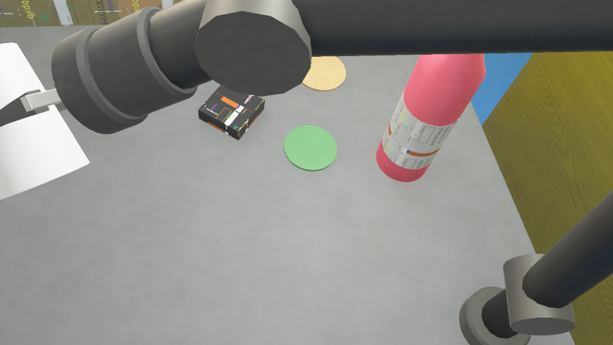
The depth at the box seen at 231,111 is 85.8 cm.
The depth at the bottle seen at 428,112 is 71.3 cm.
The depth at the coaster seen at 310,148 is 86.7 cm.
The depth at the point at 159,21 is 34.0 cm.
The depth at the point at 321,59 is 97.4 cm.
The depth at the point at 385,60 is 100.1 cm.
